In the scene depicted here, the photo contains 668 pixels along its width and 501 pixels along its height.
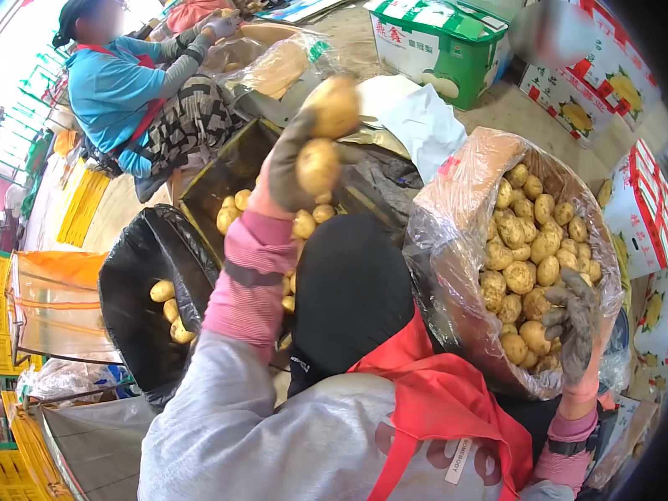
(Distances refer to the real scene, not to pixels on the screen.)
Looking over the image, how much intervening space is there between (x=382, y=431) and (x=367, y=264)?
22.8 centimetres

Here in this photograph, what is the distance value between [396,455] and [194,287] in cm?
51.9

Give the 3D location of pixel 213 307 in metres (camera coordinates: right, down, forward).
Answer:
(-0.158, 0.076, 0.307)

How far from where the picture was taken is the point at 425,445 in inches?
7.74

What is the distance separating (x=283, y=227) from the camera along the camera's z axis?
322 millimetres

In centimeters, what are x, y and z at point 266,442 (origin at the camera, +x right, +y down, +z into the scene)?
(-4.7, 14.8, 15.1)

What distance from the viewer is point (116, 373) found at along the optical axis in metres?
0.671

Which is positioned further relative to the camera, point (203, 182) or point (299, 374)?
point (203, 182)

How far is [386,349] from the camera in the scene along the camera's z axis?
349 millimetres

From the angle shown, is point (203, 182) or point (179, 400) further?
point (203, 182)

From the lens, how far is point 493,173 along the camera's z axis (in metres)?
0.399

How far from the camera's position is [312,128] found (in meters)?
0.259

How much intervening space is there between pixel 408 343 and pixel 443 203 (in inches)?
9.71

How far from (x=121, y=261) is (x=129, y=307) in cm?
16.5

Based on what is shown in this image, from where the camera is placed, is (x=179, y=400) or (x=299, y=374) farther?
(x=299, y=374)

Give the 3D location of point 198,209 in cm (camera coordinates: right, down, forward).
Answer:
(-46.8, -14.7, 79.6)

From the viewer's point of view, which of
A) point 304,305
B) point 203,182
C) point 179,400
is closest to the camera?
point 179,400

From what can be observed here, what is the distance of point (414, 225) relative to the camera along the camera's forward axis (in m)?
0.505

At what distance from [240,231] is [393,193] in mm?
583

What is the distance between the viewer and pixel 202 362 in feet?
0.783

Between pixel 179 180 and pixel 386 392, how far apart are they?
3.387 feet

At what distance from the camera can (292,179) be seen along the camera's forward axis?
0.285 meters

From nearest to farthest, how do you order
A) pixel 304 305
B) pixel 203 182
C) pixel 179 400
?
pixel 179 400, pixel 304 305, pixel 203 182
